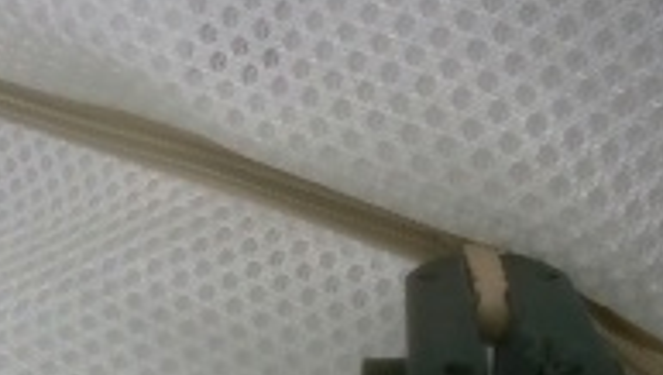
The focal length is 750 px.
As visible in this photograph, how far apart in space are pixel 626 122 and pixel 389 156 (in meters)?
0.03

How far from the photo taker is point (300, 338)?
0.362 ft

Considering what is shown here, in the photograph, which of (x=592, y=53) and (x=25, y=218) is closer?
(x=592, y=53)

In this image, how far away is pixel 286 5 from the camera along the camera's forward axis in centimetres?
10.2

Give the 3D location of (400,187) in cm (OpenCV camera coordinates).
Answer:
(1.0, 0.0, 10.1)

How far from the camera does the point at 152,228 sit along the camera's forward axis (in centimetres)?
12.7

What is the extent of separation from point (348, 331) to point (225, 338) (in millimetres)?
20

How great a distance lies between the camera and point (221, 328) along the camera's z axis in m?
0.12

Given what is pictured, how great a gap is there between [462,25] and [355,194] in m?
0.03

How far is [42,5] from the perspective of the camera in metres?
0.12

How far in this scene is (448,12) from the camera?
9.7 centimetres

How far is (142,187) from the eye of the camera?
13.2 centimetres

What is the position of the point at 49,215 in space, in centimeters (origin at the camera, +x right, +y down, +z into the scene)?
(-5.1, 0.5, 14.2)

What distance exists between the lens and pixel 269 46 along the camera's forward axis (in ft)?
0.34

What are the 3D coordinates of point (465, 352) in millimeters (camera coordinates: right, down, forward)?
(14, 17, 76)

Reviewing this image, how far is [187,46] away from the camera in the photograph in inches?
4.27

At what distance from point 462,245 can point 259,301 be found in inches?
1.26

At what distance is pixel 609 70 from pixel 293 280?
0.05m

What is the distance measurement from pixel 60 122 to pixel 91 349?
44 mm

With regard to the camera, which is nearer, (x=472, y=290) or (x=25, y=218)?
(x=472, y=290)

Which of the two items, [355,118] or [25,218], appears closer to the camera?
[355,118]
